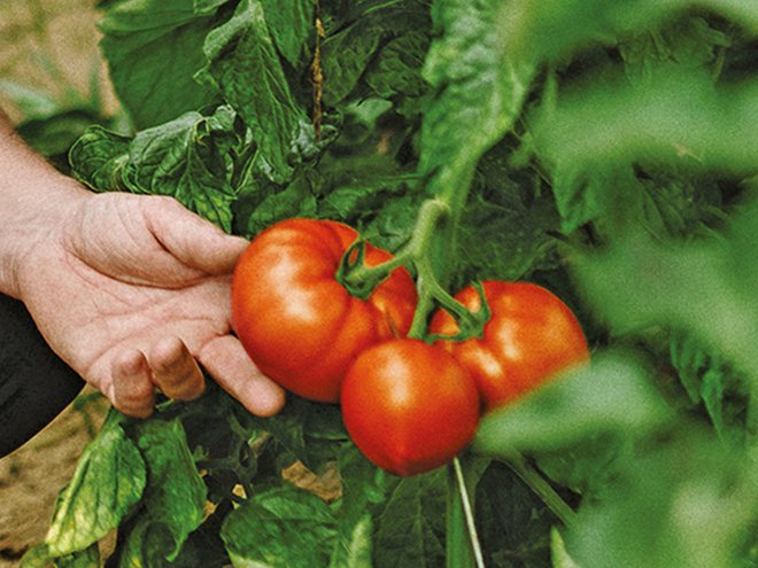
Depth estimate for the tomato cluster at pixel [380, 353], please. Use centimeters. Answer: Approximately 73.4 centimeters
